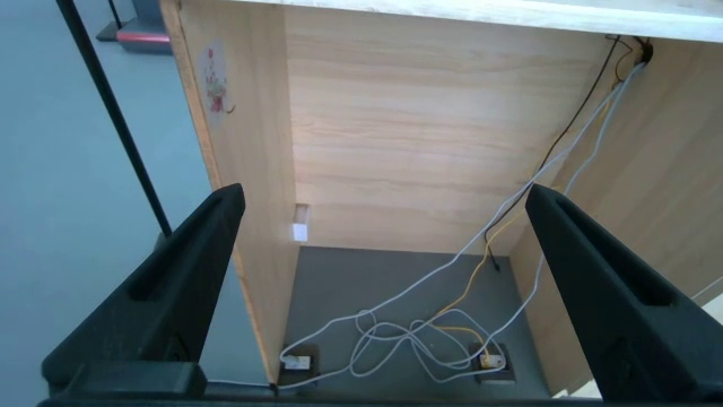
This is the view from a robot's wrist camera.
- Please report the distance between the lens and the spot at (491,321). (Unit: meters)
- 1.237 m.
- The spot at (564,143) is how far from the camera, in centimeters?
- About 102.5 cm.
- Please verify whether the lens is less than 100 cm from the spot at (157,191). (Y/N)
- N
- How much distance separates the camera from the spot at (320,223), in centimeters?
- It's 126.9 cm away.
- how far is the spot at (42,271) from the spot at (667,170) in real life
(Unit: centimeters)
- Estimated: 170.7 cm.
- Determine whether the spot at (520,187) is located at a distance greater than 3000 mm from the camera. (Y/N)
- N
